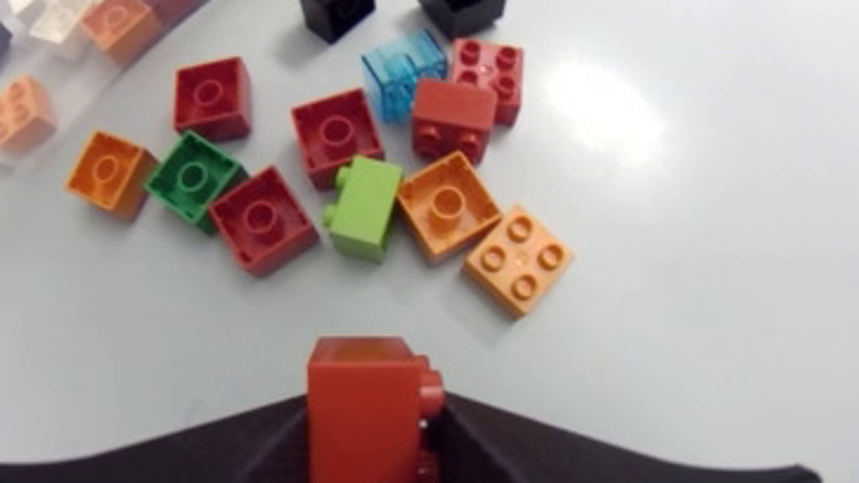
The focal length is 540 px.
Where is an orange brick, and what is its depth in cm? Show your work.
Location: (521, 256)
Opposite edges: (488, 236), (547, 288)
Size in pixels = √((547 - 488)² + (288 - 236)²) = 79 px
Physical size ≈ 3.0 cm
Distance from the camera = focal length · physical size / size in pixels = 540 · 3.0 / 79 = 20.5 cm
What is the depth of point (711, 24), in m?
0.24
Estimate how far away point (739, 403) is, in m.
0.20
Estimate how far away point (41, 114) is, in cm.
22.3
